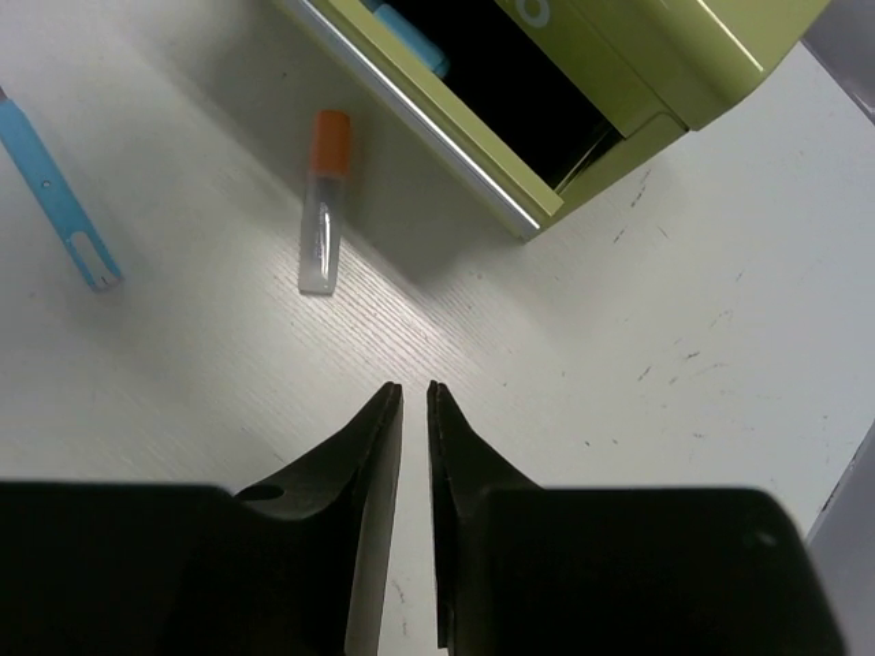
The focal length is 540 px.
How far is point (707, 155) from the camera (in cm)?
42.8
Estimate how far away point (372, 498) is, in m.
0.089
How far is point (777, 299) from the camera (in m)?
0.429
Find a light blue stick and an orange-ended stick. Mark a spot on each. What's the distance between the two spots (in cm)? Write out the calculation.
Light blue stick: at (55, 186), depth ≈ 31.0 cm
Orange-ended stick: at (327, 198), depth ≈ 34.0 cm
Offset across the image ≈ 15.4 cm
Depth offset = 34.0 - 31.0 = 3.0 cm
Total distance = √(offset across the image² + depth offset²) = √(15.4² + 3.0²) = 15.7 cm
